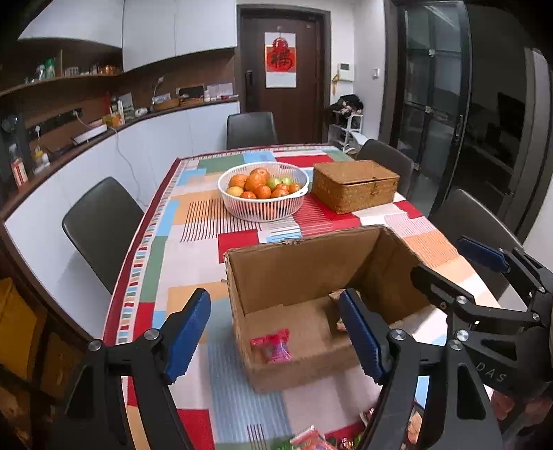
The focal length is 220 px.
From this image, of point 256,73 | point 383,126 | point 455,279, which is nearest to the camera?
point 455,279

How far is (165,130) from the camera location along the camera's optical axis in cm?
160.4

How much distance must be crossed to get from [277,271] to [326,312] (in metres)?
0.124

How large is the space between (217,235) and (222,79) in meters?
1.891

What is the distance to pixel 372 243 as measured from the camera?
1.014 ft

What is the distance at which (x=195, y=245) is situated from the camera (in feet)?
1.603

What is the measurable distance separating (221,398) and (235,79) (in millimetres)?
2257

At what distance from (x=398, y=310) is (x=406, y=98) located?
1910 millimetres

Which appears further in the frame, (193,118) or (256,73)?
(256,73)

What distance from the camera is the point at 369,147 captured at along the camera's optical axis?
3.075ft

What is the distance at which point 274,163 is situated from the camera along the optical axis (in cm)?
71.1

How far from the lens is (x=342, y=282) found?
0.349 meters

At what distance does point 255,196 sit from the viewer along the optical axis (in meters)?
0.542

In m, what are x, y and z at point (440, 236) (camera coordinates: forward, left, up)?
(0.497, -0.479, -0.027)

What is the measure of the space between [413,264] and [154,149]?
81.21 inches

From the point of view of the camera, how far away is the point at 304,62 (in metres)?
1.887

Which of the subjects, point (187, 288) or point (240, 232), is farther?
point (240, 232)

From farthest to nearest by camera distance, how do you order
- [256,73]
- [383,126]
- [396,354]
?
[256,73]
[383,126]
[396,354]

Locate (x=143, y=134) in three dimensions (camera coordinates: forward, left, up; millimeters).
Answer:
(1520, 1166, 815)

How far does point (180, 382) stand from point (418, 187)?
197.1cm

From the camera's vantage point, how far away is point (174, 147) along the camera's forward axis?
171.3 cm

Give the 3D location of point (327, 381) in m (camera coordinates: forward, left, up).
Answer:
(0.246, -0.074, -0.224)

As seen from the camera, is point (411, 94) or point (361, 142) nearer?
point (411, 94)
